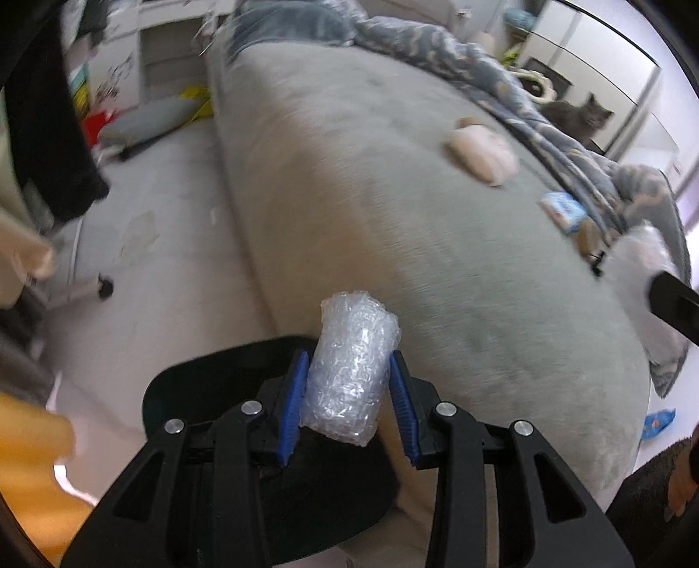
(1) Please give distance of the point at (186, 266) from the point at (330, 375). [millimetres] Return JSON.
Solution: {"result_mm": 604}
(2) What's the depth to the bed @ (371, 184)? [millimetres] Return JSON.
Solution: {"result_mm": 205}
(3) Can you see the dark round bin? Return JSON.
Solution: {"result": true}
